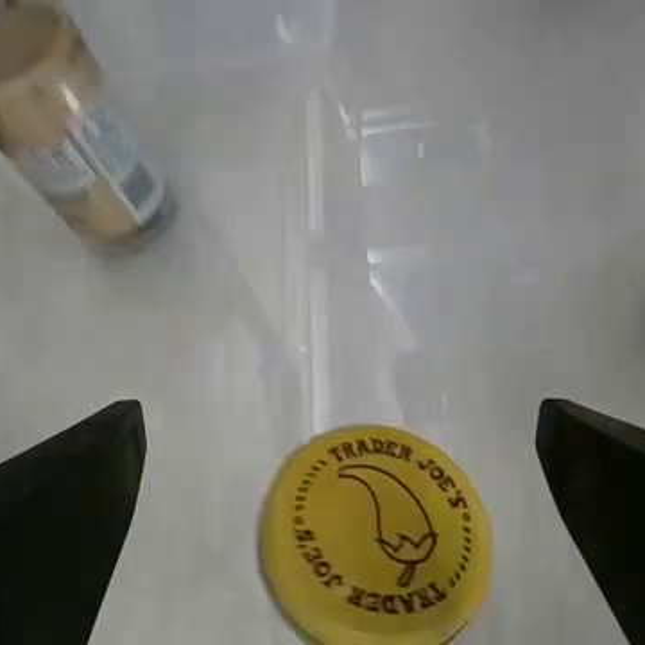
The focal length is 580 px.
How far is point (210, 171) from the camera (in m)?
0.34
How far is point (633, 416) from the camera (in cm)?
22.8
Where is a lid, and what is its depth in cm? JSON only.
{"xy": [375, 536], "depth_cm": 11.9}
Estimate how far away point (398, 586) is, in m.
0.11
